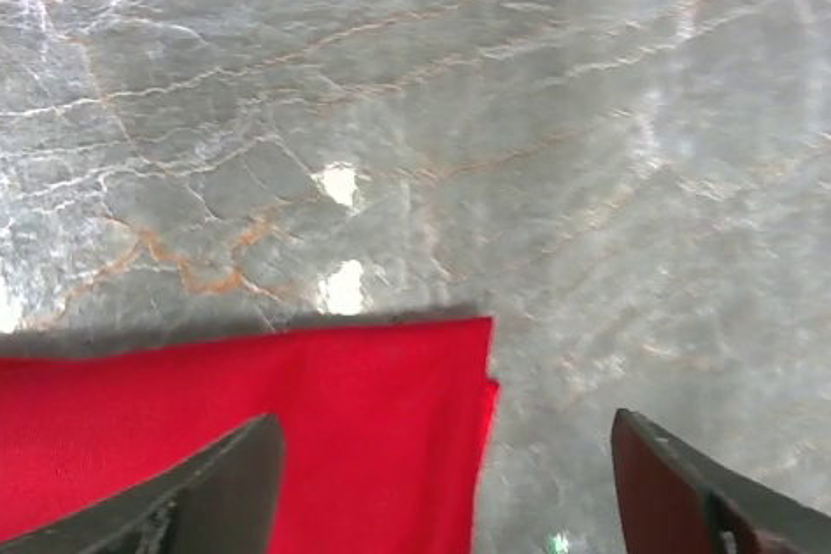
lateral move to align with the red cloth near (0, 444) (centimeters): left by 12.5
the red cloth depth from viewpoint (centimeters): 19.0
